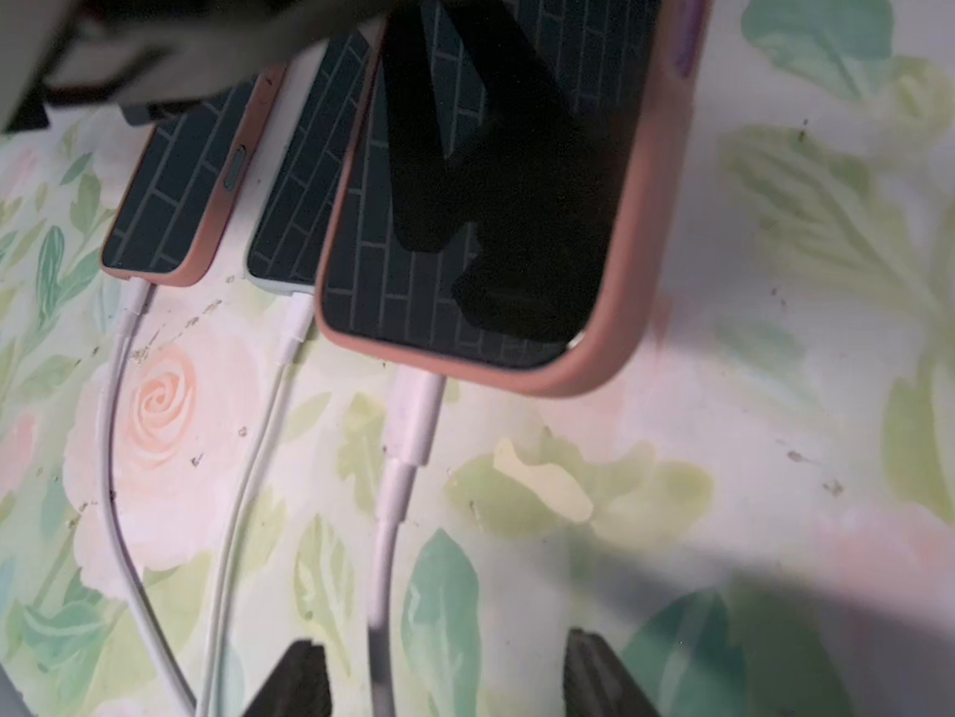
in-plane offset from the tool axis to the pink-cased phone at <614, 335> ... 2.3cm right / 5.6cm up
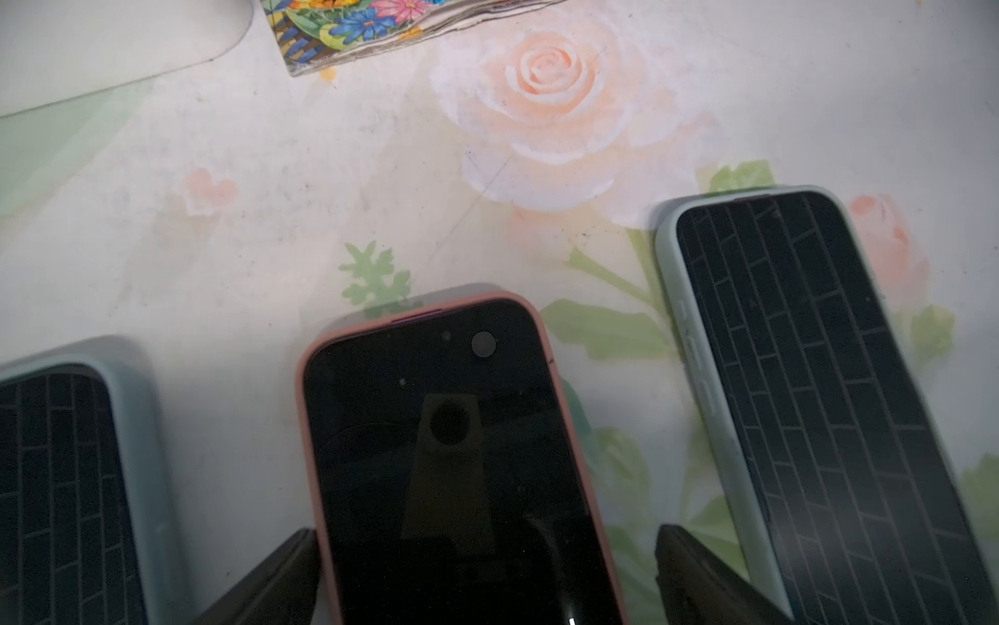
in-plane offset from the tool axis to the pink-cased phone ... 0.3cm right / 5.0cm up
